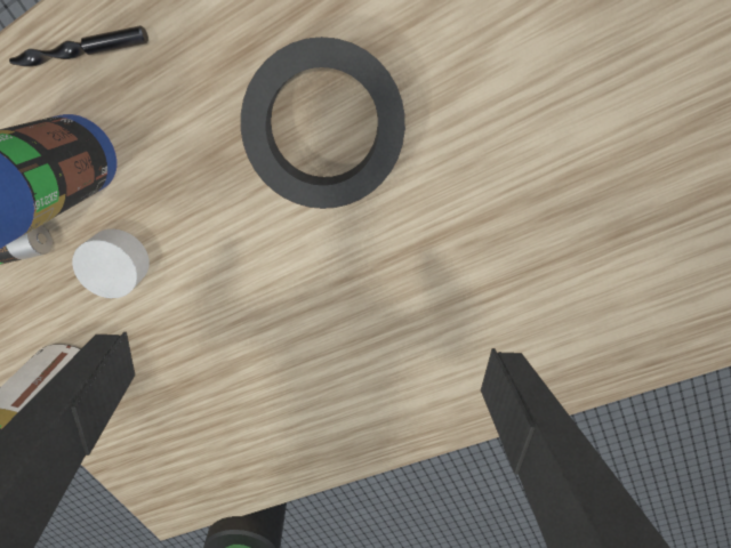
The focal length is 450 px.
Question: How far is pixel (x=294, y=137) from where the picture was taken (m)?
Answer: ~0.325 m

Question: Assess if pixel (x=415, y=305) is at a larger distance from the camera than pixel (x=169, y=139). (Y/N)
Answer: Y

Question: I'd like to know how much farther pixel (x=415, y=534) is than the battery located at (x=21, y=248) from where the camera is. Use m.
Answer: ~1.702 m

